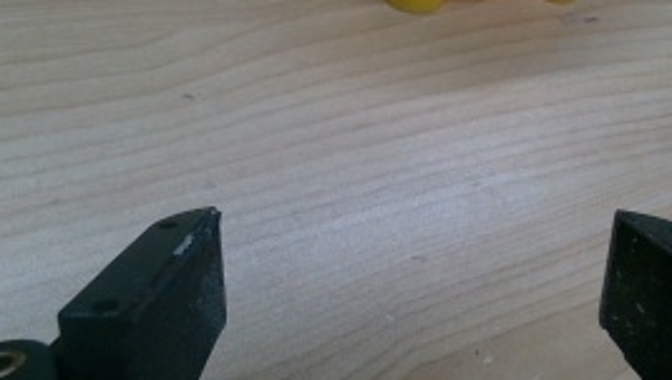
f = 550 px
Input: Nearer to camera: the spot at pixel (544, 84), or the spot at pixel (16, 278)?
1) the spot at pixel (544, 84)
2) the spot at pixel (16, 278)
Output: 2
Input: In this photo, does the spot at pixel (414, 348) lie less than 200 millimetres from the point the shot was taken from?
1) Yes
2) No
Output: 1
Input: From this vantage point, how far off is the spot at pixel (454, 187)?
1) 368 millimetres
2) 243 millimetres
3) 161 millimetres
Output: 3
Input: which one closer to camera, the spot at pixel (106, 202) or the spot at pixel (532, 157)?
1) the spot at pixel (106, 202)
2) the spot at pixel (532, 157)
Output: 1
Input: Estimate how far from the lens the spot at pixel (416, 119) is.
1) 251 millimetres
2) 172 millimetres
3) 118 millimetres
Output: 2
